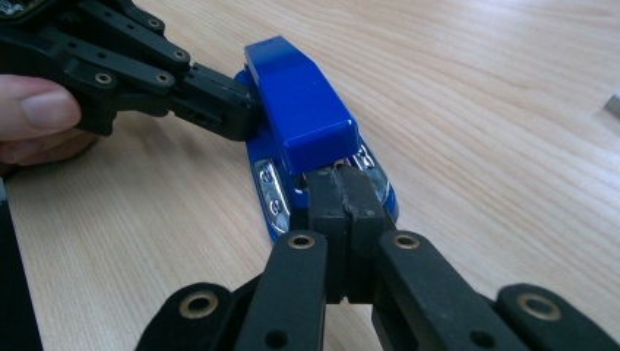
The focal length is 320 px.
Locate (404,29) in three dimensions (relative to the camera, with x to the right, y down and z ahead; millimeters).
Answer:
(68, -104, 226)

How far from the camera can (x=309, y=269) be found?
0.201 ft

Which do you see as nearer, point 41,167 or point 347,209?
point 347,209

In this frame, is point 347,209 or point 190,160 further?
point 190,160

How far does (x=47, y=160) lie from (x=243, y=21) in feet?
0.581

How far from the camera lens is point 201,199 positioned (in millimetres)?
163

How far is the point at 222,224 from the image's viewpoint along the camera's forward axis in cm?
15.2

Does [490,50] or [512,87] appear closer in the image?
[512,87]

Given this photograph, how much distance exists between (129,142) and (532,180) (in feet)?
0.727

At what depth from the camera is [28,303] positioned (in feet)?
0.467

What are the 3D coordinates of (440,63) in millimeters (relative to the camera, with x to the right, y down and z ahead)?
(82, -70, 198)

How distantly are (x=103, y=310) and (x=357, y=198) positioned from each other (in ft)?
0.409

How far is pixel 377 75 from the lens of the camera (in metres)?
0.200

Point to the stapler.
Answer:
(300,103)

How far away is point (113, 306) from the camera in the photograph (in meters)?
0.136

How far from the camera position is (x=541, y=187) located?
0.139 metres

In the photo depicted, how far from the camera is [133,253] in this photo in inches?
5.89

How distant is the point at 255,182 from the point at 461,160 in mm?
100
